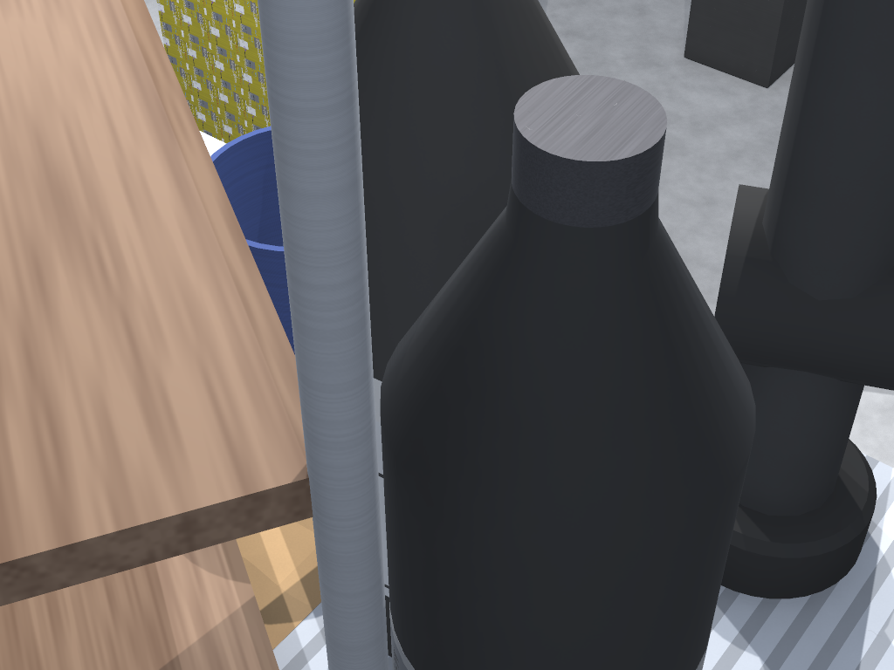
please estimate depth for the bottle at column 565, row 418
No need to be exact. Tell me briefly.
It's 284mm away.

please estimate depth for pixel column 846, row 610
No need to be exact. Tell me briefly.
It's 559mm away.

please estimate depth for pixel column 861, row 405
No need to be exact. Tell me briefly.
It's 1892mm away.

